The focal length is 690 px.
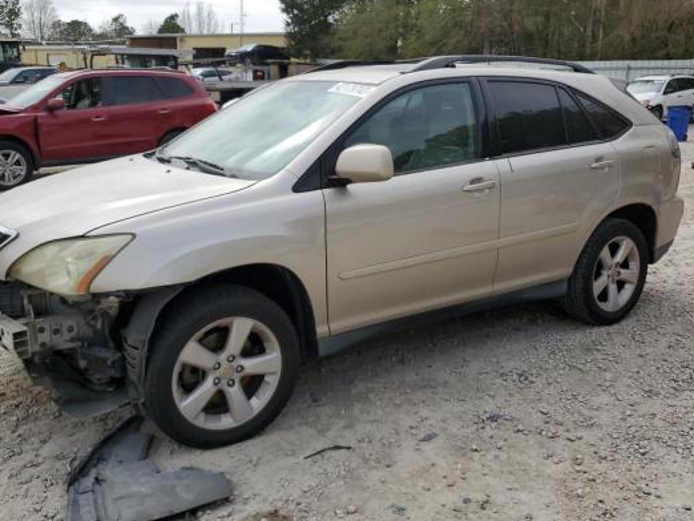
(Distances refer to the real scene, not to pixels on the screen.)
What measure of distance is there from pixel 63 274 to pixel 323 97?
175 centimetres

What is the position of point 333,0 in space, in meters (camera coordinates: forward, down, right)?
(55.21, -20.79, -1.13)

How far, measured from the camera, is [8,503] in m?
2.86

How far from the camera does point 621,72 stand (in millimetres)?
29442

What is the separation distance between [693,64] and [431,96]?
1072 inches

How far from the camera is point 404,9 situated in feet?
152

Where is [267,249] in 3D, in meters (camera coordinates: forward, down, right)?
(3.20, -0.05, -0.37)

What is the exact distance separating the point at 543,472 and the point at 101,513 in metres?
1.90

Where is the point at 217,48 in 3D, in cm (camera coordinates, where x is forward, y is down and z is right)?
(6140, -1896, -1159)

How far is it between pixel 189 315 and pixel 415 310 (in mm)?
1343

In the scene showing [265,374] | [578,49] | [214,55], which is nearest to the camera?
[265,374]

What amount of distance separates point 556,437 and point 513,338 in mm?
1256

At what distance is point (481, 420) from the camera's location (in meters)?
3.59

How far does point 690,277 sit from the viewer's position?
6.03 m

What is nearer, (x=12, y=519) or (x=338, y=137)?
(x=12, y=519)

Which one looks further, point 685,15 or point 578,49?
point 578,49

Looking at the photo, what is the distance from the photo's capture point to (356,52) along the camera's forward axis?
48.0m

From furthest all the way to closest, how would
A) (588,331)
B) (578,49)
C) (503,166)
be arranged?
(578,49)
(588,331)
(503,166)

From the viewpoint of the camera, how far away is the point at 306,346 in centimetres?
357

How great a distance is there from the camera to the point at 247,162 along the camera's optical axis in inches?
141

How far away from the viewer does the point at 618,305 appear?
15.9 feet

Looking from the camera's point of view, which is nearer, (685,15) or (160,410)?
(160,410)

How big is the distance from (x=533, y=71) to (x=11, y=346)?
3396mm
